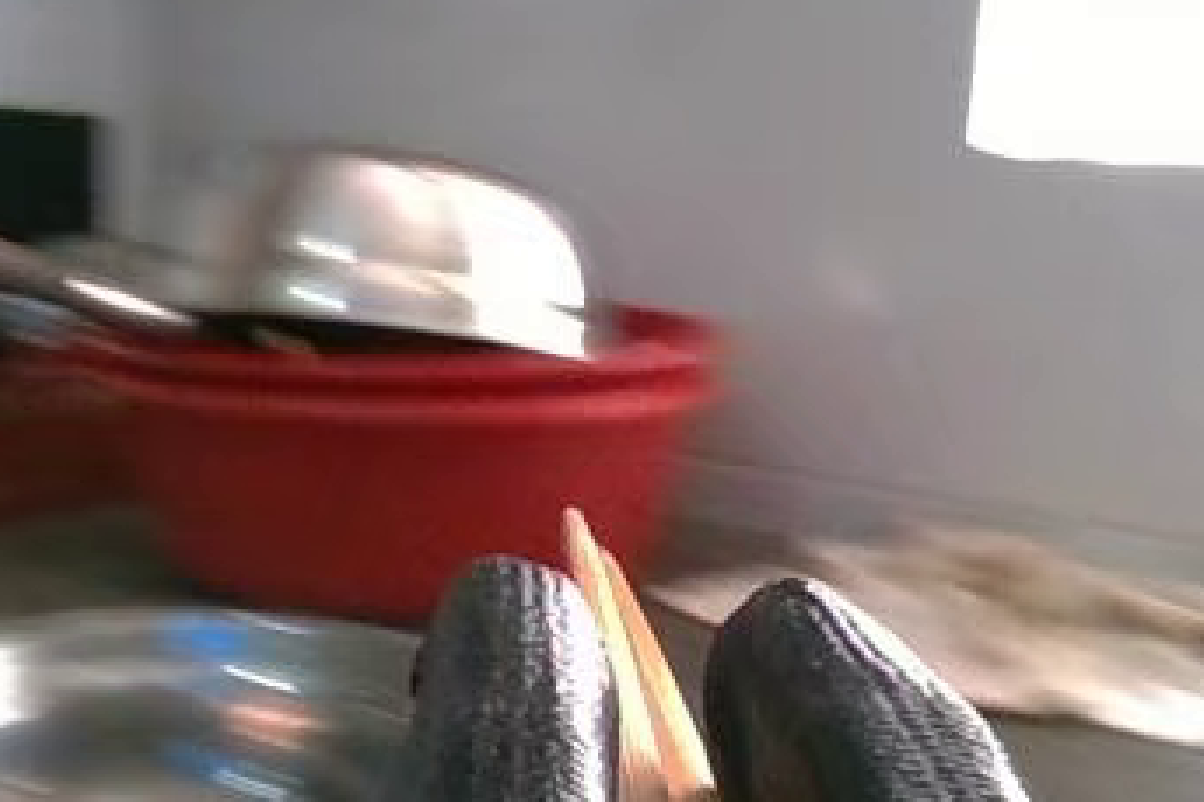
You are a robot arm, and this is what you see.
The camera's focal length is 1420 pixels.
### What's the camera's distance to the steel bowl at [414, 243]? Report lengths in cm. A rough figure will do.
about 57cm

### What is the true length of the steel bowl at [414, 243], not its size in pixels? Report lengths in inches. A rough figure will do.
about 6in

